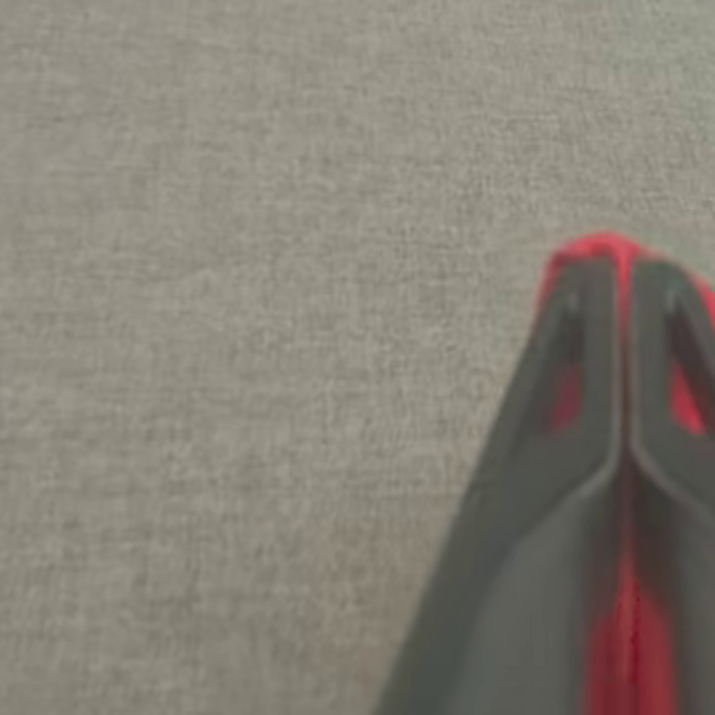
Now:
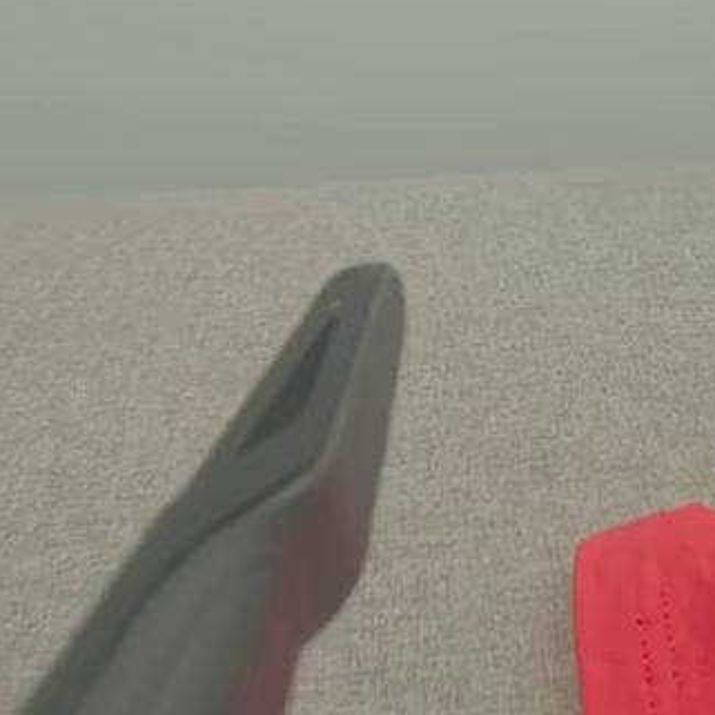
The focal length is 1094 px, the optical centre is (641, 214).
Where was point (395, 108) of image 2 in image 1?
out of view
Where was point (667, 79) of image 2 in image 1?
out of view
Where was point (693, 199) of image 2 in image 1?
out of view
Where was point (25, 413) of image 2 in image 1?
out of view
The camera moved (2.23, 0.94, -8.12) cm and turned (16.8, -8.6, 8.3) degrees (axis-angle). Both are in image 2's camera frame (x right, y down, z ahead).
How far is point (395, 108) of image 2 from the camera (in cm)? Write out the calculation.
Same point in image 1: out of view, so can't triangulate
Depth ≈ 66.1 cm
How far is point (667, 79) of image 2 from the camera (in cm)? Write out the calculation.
Same point in image 1: out of view, so can't triangulate
Depth ≈ 68.5 cm
